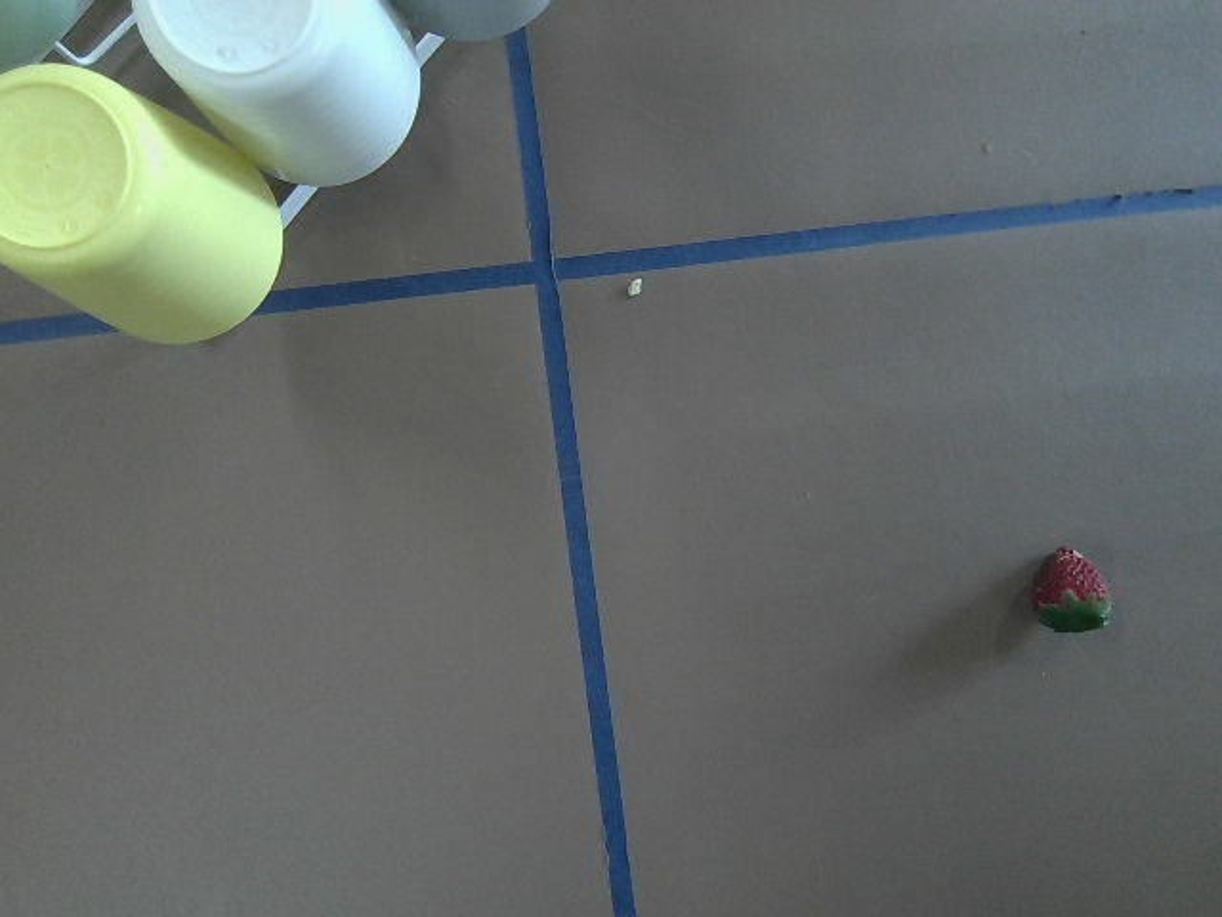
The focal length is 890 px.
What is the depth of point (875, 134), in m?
0.398
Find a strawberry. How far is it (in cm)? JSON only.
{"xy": [1072, 597], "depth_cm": 37.5}
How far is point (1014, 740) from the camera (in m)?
0.403
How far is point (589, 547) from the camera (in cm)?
39.3
